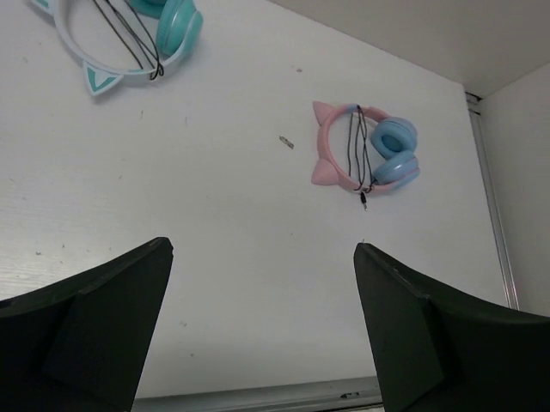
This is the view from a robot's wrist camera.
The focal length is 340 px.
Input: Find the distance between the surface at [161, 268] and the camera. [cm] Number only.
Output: 13.7
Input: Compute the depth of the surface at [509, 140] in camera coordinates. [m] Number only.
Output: 0.887
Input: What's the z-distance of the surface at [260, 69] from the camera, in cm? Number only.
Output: 60.9
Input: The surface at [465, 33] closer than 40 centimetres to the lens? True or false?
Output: false
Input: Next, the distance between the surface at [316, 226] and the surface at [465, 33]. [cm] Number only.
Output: 58.0
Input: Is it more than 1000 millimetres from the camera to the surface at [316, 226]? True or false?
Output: false
